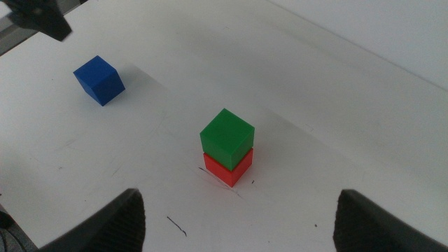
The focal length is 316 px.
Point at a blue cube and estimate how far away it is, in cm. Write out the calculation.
Position in the image: (99, 80)
Opposite edges: (87, 62), (113, 98)
Size in pixels = sqrt((113 - 87)^2 + (98 - 62)^2) = 44 px
Physical size: about 7.1 cm
Distance from the camera = focal length * physical size / size in pixels = 316 * 7.1 / 44 = 51.0 cm
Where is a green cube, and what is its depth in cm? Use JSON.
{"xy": [225, 139], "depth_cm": 38.4}
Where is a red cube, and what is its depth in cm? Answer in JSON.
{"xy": [227, 168], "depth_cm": 42.4}
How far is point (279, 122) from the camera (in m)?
0.525
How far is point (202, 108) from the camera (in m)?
0.533
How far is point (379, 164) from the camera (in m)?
0.486
